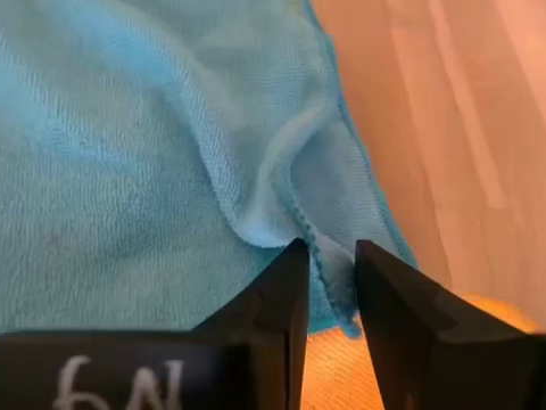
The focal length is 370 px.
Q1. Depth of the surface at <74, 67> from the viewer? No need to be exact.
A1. 18 centimeters

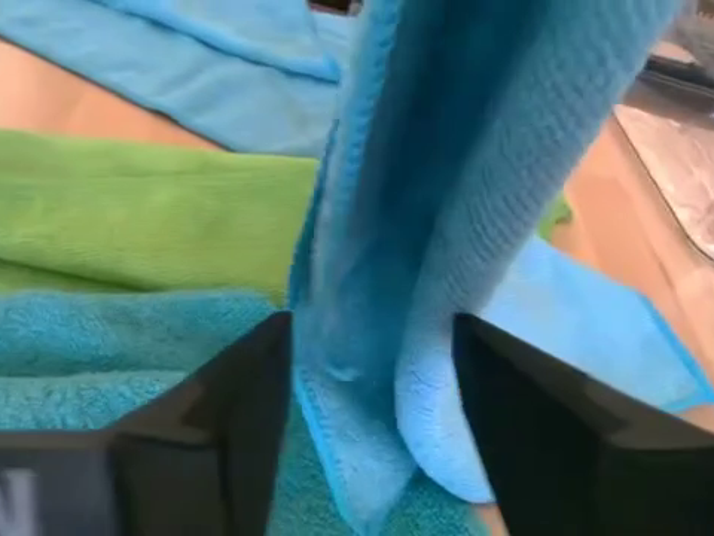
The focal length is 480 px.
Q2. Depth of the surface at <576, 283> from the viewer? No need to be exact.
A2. 28 centimeters

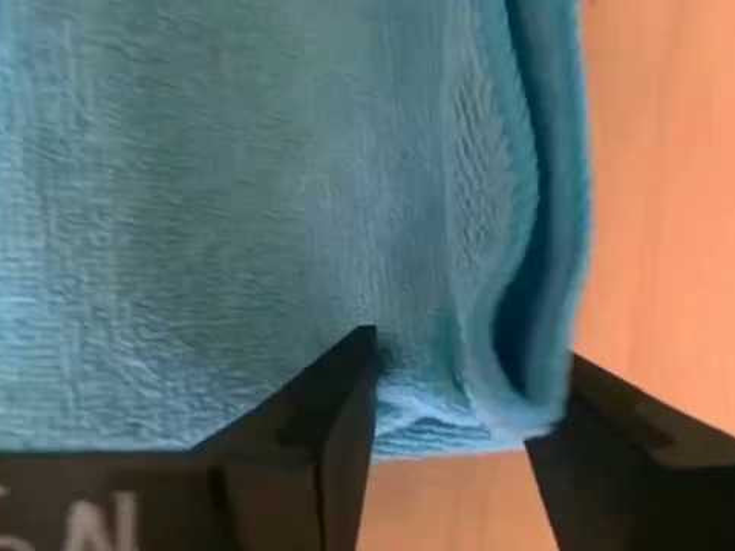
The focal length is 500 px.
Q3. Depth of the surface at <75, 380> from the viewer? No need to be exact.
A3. 11 centimeters

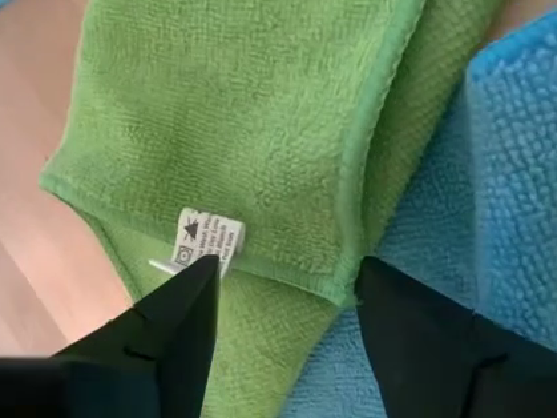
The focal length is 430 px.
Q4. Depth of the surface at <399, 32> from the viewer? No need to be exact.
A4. 9 centimeters

